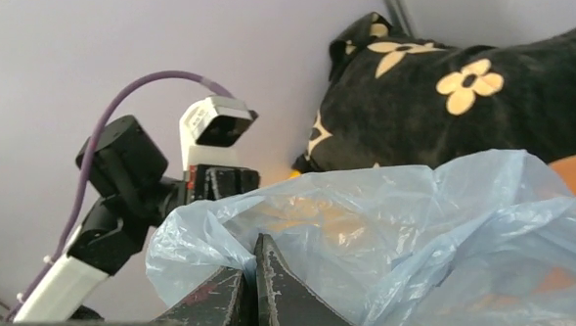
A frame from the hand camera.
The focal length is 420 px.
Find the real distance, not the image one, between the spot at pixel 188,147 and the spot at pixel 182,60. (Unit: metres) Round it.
about 0.47 m
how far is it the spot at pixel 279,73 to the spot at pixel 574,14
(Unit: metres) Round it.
about 0.53 m
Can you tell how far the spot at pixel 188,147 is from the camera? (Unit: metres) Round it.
about 0.36 m
